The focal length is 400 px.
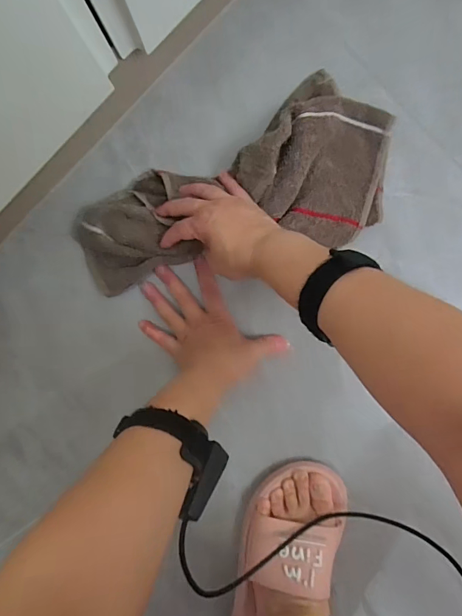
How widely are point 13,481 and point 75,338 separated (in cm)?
19.8

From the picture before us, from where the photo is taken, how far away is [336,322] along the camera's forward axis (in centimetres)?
27.8

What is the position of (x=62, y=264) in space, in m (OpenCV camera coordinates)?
(-0.201, -0.052, 0.474)

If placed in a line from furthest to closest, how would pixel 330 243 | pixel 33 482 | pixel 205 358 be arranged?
pixel 33 482, pixel 330 243, pixel 205 358

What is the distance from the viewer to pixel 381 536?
69.2cm

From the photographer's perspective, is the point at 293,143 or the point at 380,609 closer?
the point at 293,143

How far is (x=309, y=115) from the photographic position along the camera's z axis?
43.0 centimetres

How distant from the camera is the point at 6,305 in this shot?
1.591ft

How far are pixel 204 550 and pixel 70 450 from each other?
207 millimetres

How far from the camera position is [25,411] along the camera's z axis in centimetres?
49.7

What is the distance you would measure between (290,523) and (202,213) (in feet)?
1.17

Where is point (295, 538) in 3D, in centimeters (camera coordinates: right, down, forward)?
(7.1, 25.7, 44.3)

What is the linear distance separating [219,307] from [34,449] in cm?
29.4

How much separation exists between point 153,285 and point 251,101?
24.5 cm

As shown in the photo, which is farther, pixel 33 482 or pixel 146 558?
pixel 33 482

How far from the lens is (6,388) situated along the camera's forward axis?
0.50m

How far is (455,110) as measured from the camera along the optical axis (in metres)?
0.46

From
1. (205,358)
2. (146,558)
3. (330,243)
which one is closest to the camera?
(146,558)

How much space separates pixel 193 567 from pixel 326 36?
0.65 m

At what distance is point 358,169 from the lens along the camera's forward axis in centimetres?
45.1

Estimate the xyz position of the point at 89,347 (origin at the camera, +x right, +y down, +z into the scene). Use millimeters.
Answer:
(-173, 49, 487)

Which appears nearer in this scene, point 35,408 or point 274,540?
point 274,540

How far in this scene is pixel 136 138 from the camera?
46.7cm
